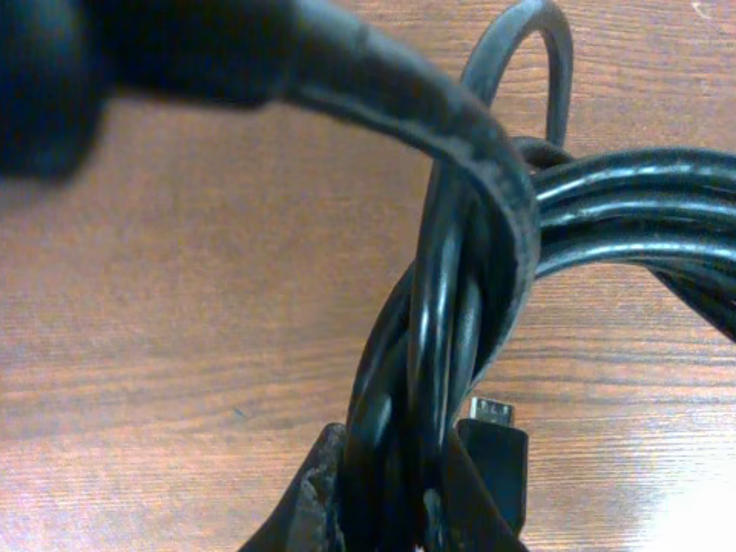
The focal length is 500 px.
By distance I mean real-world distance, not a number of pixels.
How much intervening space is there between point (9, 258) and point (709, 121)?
0.372m

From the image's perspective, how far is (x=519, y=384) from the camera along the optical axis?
0.797 ft

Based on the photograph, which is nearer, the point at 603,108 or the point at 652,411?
the point at 652,411

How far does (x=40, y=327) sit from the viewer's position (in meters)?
0.244

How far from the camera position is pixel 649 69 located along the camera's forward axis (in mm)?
270

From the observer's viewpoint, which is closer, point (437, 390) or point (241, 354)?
point (437, 390)

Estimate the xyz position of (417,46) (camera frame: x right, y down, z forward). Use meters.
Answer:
(0.027, -0.125, 0.270)

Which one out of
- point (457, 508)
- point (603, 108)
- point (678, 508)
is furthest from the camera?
point (603, 108)

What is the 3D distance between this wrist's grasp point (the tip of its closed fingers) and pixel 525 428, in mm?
167

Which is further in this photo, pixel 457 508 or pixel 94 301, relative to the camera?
pixel 94 301

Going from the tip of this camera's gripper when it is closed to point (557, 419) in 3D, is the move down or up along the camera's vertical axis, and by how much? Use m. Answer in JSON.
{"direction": "down", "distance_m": 0.037}

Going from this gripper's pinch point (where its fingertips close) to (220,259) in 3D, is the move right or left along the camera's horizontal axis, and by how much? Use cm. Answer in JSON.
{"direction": "left", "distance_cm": 7.7}

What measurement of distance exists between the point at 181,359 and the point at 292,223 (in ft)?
0.276

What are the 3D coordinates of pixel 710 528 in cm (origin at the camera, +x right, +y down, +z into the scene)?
(17.0, 12.5, 23.4)

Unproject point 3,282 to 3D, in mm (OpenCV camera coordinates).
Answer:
(-173, 3, 246)

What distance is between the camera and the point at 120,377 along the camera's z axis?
241 millimetres

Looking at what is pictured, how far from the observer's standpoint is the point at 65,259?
0.815ft

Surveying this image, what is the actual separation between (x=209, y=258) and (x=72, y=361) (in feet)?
0.257

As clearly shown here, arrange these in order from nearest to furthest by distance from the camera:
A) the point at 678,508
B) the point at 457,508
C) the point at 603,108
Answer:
the point at 457,508
the point at 678,508
the point at 603,108

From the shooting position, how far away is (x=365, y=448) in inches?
3.29

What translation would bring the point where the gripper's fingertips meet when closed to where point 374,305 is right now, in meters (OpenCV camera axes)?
(-0.001, -0.019, 0.152)

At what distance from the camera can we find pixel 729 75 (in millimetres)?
271

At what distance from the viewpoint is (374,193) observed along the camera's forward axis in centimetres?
25.6

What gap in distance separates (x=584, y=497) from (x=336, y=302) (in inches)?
6.09

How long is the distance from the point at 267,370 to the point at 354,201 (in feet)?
0.308

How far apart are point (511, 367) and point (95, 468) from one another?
0.659 feet

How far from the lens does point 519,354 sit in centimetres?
24.5
